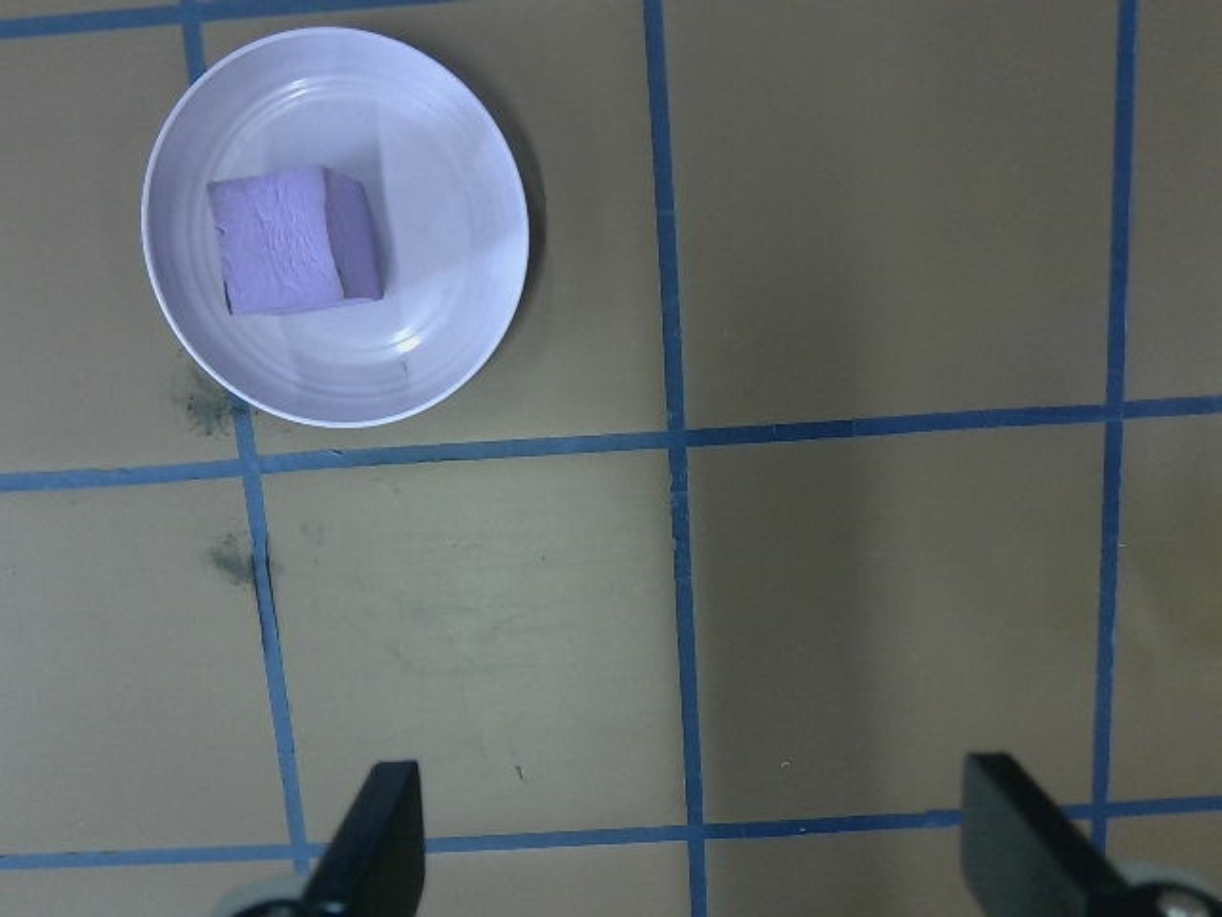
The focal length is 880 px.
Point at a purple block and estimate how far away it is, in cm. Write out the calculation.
Pixel: (294, 230)
Opposite edges: (222, 253), (371, 228)
Apparent size = √((371 - 222)² + (253 - 228)²) = 151 px
Real size ≈ 7.5 cm
Distance from the camera = focal length × real size / apparent size = 880 × 7.5 / 151 = 43.7 cm
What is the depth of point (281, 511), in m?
0.502
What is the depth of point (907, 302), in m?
0.479
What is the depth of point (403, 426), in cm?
49.3
